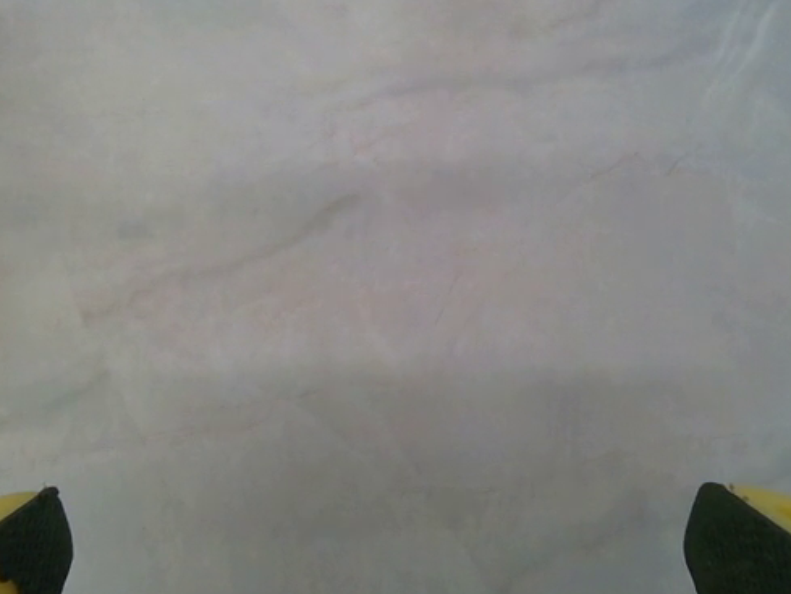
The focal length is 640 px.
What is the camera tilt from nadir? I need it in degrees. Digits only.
34
